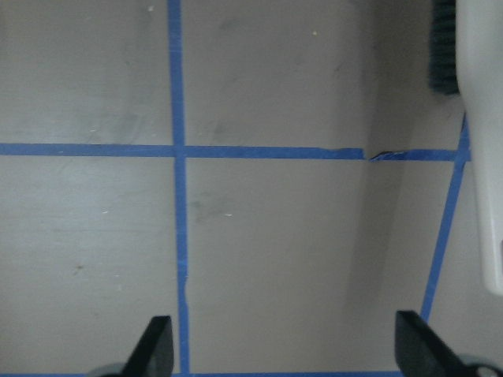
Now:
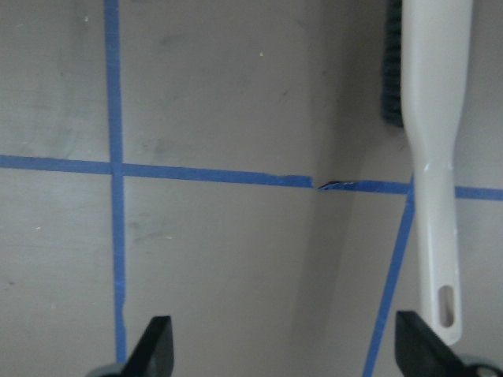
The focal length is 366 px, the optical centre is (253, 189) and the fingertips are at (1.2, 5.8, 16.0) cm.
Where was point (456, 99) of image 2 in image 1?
out of view
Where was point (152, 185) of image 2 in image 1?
[213, 165]
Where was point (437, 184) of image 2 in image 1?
[494, 143]
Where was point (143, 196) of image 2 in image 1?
[204, 176]
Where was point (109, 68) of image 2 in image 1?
[172, 54]
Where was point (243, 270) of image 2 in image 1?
[298, 243]
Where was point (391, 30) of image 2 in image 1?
[438, 2]
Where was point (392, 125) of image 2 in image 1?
[440, 94]
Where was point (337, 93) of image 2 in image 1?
[387, 66]
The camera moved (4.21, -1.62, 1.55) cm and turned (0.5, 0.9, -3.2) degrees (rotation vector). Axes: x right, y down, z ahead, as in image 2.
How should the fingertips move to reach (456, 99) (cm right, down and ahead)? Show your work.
Match in image 1: out of view, so can't triangulate
Estimated depth ≈ 22.2 cm
Right of the camera = (x − centre x) × depth / focal length = (456 − 253) × 22.2 / 366 = 12.3 cm
Down from the camera = (y − centre y) × depth / focal length = (99 − 189) × 22.2 / 366 = -5.5 cm
From the fingertips = (right, down, depth) − fingertips = (12.3, -5.5, 22.2) − (1.2, 5.8, 16.0) = (11.1, -11.3, 6.2) cm
Would closing now pinch that exact spot? no
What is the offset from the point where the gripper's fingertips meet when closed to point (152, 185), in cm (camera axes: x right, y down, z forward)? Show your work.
Match in image 1: (213, 165)
Lens distortion: small
Without the rotation = (213, 165) rotated by (-0.5, -0.9, 3.2) degrees = (209, 166)
Shift in x = 209 − 152 = 57 px
Pixels from centre = 209 − 253 = -44 px
Depth = (focal length × move right − pixels from centre × move ahead) / shift = (366 × 4.21 − (-44) × 1.55) / 57 = (1540.86 − (-68.2)) / 57 = 1609.06 / 57 = 28.2 cm
Right of the camera = (x − centre x) × depth / focal length = (152 − 253) × 28.2 / 366 = -7.8 cm
Down from the camera = (y − centre y) × depth / focal length = (185 − 189) × 28.2 / 366 = -0.3 cm
From the fingertips = (right, down, depth) − fingertips = (-7.8, -0.3, 28.2) − (1.2, 5.8, 16.0) = (-9.0, -6.1, 12.2) cm
Would closing now pinch that exact spot? no
